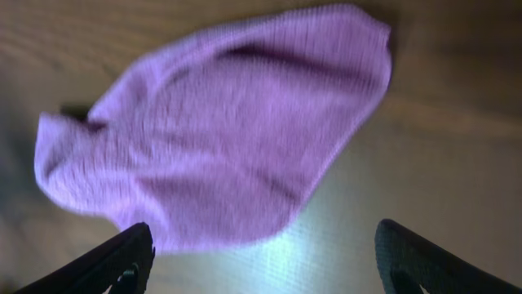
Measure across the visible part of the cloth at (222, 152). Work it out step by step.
Physical size ~ 17.1 cm
Edges: (198, 33), (241, 244)
Size in the image = sqrt((241 - 198)**2 + (244 - 33)**2) = 215 px
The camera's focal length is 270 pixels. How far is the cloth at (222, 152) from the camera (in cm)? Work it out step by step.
Depth = focal length * physical size / size in the image = 270 * 17.1 / 215 = 21.5 cm
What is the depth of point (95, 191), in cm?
24.8
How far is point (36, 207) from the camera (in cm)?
34.1
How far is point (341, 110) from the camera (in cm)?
17.5
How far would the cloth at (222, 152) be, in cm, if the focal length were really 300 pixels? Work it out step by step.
Depth = focal length * physical size / size in the image = 300 * 17.1 / 215 = 23.9 cm
